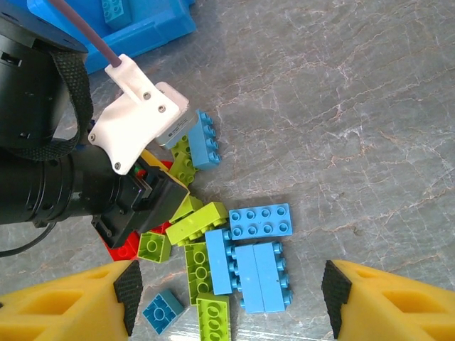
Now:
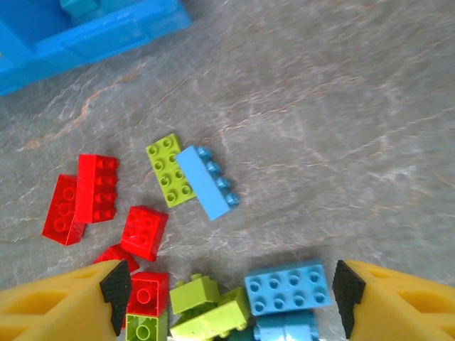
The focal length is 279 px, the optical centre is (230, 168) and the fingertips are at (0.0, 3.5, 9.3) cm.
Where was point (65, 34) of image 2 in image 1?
[106, 38]
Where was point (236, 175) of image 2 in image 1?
[227, 139]
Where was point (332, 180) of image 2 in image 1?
[299, 139]
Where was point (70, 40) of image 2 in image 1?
[109, 42]
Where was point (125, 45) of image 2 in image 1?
[148, 46]
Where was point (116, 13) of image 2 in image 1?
[142, 22]
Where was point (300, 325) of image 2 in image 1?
[265, 244]
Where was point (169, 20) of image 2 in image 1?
[180, 26]
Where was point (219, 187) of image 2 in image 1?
[207, 146]
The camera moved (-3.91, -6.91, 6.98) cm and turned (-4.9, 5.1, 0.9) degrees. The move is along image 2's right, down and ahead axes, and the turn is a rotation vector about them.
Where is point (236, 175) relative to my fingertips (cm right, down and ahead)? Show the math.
Match in image 1: (227, 139)
Lens distortion: small
Corrected for the turn = (227, 139) rotated by (4.9, -5.1, -0.9) degrees = (201, 115)
Disparity in y = 115 - 175 = -60 px
Pixels from centre = 115 - 168 = -53 px
Depth = (focal length · move down - pixels from centre · move ahead) / disparity = (279 · (-6.91) - (-53) · 6.98) / (-60) = (-1927.89 - (-369.94)) / (-60) = -1557.95 / (-60) = 26.0 cm
Right of the camera = (x - centre x) · depth / focal length = (236 - 230) · 26.0 / 279 = 0.6 cm
Down from the camera = (y - centre y) · depth / focal length = (175 - 168) · 26.0 / 279 = 0.7 cm
From the fingertips = (right, down, depth) - fingertips = (0.6, 0.7, 26.0) - (0.0, 3.5, 9.3) = (0.6, -2.8, 16.7) cm
Would the fingertips close on that exact spot? no
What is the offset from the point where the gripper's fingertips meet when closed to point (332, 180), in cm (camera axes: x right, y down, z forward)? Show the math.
Match in image 1: (299, 139)
Lens distortion: small
Corrected for the turn = (299, 139) rotated by (4.9, -5.1, -0.9) degrees = (273, 114)
Disparity in y = 114 - 180 = -66 px
Pixels from centre = 114 - 168 = -54 px
Depth = (focal length · move down - pixels from centre · move ahead) / disparity = (279 · (-6.91) - (-54) · 6.98) / (-66) = (-1927.89 - (-376.92)) / (-66) = -1550.97 / (-66) = 23.5 cm
Right of the camera = (x - centre x) · depth / focal length = (332 - 230) · 23.5 / 279 = 8.6 cm
Down from the camera = (y - centre y) · depth / focal length = (180 - 168) · 23.5 / 279 = 1.0 cm
From the fingertips = (right, down, depth) - fingertips = (8.6, 1.0, 23.5) - (0.0, 3.5, 9.3) = (8.6, -2.5, 14.2) cm
Would the fingertips close on that exact spot? no
